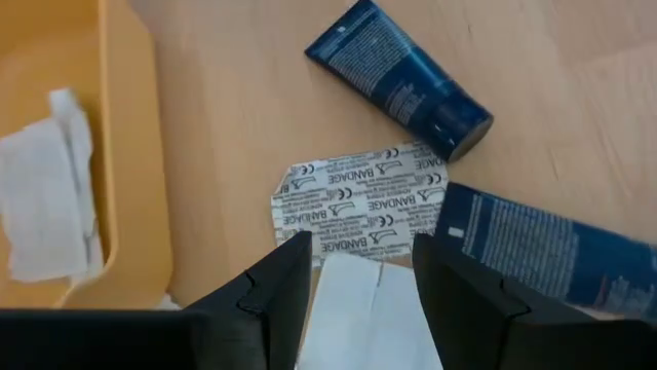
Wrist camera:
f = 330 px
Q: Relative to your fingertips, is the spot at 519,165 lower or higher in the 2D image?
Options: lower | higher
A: higher
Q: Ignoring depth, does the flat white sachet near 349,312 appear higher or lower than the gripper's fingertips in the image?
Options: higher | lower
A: lower
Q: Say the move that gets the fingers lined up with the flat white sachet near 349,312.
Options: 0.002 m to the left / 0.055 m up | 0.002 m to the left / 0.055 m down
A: 0.002 m to the left / 0.055 m down
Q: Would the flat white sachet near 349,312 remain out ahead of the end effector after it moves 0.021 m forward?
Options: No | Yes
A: Yes
